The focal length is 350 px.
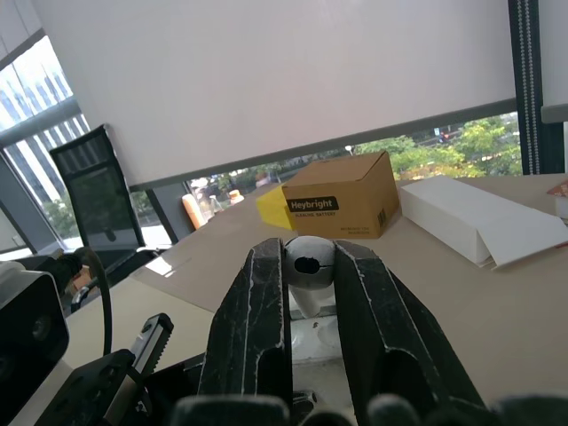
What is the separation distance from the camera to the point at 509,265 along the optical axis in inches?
12.01

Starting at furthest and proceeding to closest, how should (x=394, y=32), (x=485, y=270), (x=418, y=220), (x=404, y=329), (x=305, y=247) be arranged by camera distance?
(x=394, y=32), (x=418, y=220), (x=485, y=270), (x=305, y=247), (x=404, y=329)

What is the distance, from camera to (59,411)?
0.112 m

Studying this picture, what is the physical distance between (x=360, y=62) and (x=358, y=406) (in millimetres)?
776

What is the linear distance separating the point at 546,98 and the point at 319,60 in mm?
445

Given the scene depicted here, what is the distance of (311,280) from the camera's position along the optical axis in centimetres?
9.3

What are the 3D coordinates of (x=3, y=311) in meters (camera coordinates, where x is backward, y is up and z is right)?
(-0.102, -0.029, -0.084)

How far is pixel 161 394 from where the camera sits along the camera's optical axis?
143mm

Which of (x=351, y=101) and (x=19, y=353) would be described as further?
(x=351, y=101)

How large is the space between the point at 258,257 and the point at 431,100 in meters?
0.746

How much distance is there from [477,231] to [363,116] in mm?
533

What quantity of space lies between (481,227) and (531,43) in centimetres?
41.2

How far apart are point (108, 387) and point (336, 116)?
790mm

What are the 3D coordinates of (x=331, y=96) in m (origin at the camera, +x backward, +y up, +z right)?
(-0.811, 0.273, 0.105)

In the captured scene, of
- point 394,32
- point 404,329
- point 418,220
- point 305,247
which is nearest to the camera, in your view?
point 404,329

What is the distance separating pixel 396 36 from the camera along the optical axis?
2.231 ft

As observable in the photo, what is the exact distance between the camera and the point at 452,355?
6.0 cm

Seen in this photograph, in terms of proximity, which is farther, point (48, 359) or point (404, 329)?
point (48, 359)

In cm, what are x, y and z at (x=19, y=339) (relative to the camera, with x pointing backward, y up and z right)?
(-10.5, -3.9, -8.2)

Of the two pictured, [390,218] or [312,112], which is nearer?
[390,218]

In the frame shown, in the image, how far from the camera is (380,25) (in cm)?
68.5

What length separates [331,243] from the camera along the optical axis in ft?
0.313

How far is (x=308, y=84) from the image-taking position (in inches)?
32.57
